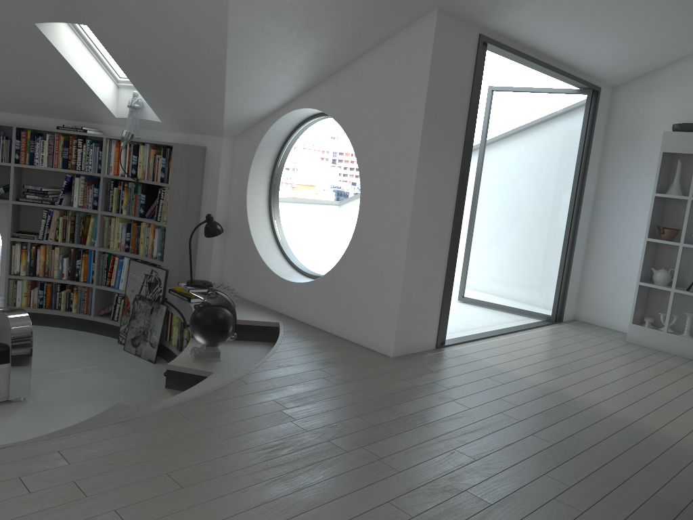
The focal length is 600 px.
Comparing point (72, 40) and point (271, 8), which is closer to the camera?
point (271, 8)

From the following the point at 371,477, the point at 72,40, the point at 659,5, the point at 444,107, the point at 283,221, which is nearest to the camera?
the point at 371,477

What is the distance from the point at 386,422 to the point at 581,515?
1.06 meters

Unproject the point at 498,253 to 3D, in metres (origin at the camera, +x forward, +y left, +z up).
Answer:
(27.35, -6.93, -0.53)

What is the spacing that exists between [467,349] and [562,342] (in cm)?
114

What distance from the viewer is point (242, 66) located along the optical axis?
4387 millimetres

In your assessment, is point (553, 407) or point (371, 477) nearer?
point (371, 477)

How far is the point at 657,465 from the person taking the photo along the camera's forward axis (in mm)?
3057

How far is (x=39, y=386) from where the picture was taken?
4.79 metres

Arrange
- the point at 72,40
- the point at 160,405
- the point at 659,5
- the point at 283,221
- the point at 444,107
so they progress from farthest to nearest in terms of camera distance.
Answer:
the point at 283,221, the point at 72,40, the point at 659,5, the point at 444,107, the point at 160,405

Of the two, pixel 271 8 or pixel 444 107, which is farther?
pixel 444 107

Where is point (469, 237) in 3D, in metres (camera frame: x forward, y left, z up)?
(6.57, -1.35, 0.05)

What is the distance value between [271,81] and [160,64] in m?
0.98

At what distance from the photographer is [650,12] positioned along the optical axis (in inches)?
184

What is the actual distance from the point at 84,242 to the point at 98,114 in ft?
4.41

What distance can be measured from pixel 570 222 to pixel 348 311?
8.97 ft

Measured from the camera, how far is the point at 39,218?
646 cm

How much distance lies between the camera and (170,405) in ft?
10.1

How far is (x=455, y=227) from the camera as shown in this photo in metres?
4.60

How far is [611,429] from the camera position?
11.4ft

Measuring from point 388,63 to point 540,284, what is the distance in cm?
2421

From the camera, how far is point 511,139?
27119 mm

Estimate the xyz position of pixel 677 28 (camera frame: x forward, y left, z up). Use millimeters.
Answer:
(5031, -2778, 1793)
